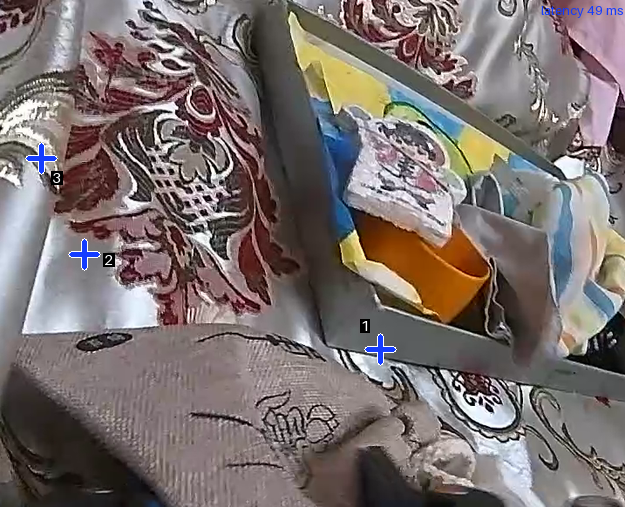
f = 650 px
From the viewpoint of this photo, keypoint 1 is 30.6 centimetres away.
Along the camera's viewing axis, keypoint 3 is 15.0 centimetres out.
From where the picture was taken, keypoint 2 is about 20.8 centimetres away.
